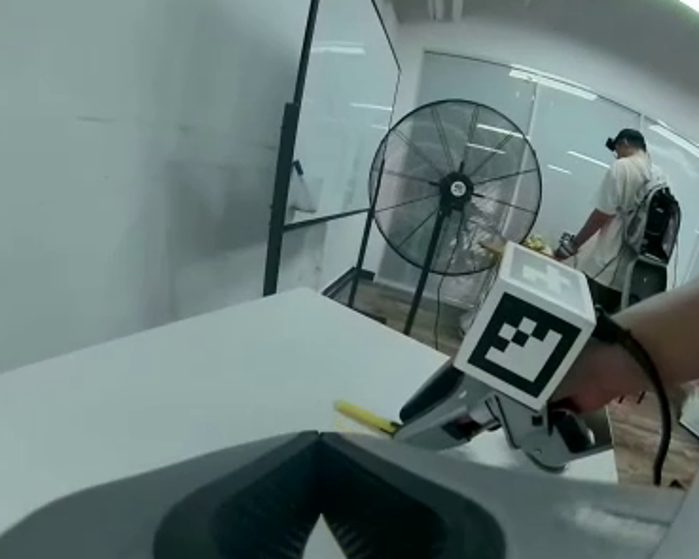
Q1. Find the difference in distance from the camera, the surface at (184,247) versus the knife near (364,417).
A1. 51.0 centimetres behind.

Q2. Who's farther from the camera here, the surface at (169,436) or the surface at (448,287)?
A2. That would be the surface at (448,287).

Q3. does the camera sit more than 100 centimetres from the surface at (283,283)
Answer yes or no.
A3. Yes.

Q4. From the camera's point of view, is the surface at (286,302) more than 90 centimetres away? Answer yes or no.
A4. No.

Q5. the surface at (576,313) further than 8.5 centimetres from cam
Answer yes or no.
A5. Yes.

Q6. Depth reading at the surface at (427,332)?
A6. 213.2 centimetres from the camera.

Q7. What is the distance between the knife near (364,417) and the surface at (448,287), measured point to point?
A7. About 265.9 centimetres apart.

Q8. How far does the surface at (576,313) sit from the surface at (283,283)?
A8. My estimate is 146.5 centimetres.

